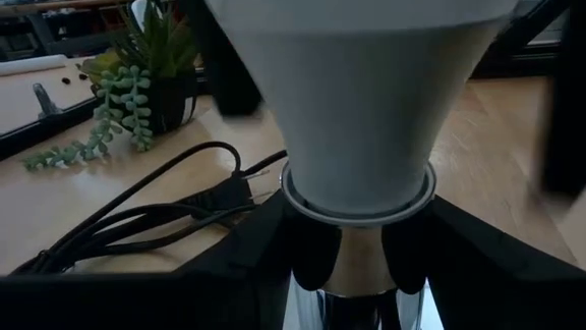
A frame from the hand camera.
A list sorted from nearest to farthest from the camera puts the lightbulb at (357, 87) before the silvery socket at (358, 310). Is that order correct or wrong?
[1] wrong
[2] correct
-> 2
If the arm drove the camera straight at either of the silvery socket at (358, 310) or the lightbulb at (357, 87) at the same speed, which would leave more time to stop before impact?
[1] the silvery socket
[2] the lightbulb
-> 1
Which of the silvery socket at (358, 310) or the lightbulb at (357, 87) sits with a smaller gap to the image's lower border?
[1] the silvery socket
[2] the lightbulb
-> 1
